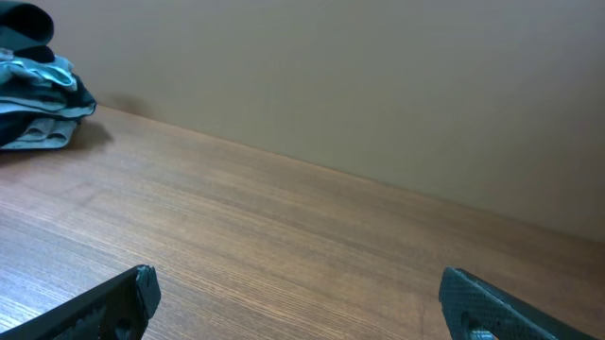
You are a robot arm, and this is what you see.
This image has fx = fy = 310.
(1) Could you work out the distance between the spot at (x=143, y=35) and the spot at (x=435, y=186) (millimeters)? Answer in a sentence.
Solution: The distance is about 670 mm.
(2) Estimate the distance between the camera and the spot at (x=22, y=112). I need it in millimeters. Answer in a sentence.
Solution: The depth is 464 mm.
(3) How far off is the spot at (x=329, y=125) from whoever took this picture (millimeters)? Tell me briefly.
Solution: 602 mm from the camera.
(4) What's the depth of the spot at (x=60, y=128) in this frame (millimeters)? Tell me briefly.
Solution: Estimated at 510 mm.
(5) Given the spot at (x=143, y=35) and the spot at (x=407, y=205), return the one farther from the camera. Answer in a sentence.
Solution: The spot at (x=143, y=35) is farther.
